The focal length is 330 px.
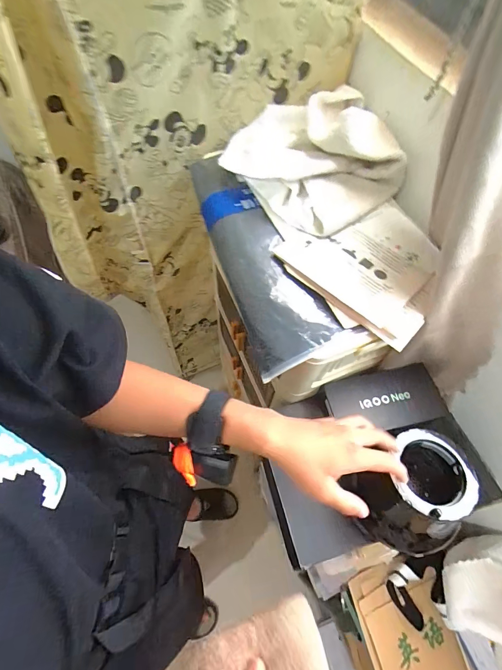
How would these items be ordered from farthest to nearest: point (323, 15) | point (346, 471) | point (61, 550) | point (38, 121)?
point (323, 15) → point (38, 121) → point (346, 471) → point (61, 550)

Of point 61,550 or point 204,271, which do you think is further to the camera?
point 204,271

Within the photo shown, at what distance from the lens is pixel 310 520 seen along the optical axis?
0.459 metres

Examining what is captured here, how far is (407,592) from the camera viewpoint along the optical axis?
0.588 meters

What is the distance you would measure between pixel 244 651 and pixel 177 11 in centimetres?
68.7

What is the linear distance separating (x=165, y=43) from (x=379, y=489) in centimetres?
62.2

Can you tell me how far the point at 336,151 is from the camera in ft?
1.628

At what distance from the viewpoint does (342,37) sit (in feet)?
1.614

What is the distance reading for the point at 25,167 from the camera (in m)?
0.441

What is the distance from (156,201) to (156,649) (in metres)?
0.723

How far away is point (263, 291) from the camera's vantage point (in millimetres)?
441

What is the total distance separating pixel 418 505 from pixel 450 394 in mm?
291

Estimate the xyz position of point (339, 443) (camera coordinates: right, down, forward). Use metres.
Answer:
(0.088, 0.107, 0.326)

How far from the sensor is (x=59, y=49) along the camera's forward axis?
373mm

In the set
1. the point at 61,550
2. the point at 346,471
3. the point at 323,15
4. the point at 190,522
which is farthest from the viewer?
the point at 190,522

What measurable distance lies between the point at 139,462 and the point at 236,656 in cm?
24.0

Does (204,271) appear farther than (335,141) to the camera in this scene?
Yes

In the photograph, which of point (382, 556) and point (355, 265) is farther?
point (382, 556)

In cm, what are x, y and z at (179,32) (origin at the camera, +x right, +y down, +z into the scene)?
(-8.7, -37.2, 40.6)

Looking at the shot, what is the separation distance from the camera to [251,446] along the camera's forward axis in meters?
0.317

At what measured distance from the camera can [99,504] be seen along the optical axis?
0.327 m

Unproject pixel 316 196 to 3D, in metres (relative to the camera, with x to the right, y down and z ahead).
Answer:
(0.099, -0.209, 0.499)

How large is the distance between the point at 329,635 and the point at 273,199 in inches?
49.31
